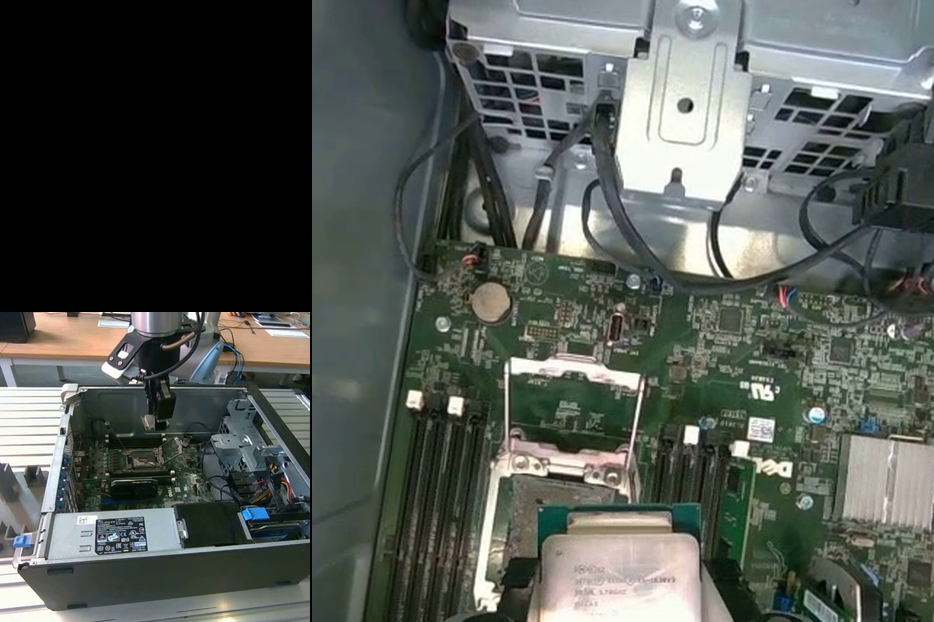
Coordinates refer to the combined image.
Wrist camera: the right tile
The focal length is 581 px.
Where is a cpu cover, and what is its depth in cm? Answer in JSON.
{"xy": [573, 398], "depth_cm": 29.5}
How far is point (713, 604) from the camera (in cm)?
13.7
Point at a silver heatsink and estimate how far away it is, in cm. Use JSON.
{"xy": [891, 482], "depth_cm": 28.0}
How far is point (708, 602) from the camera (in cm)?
14.3
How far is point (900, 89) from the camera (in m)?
0.223
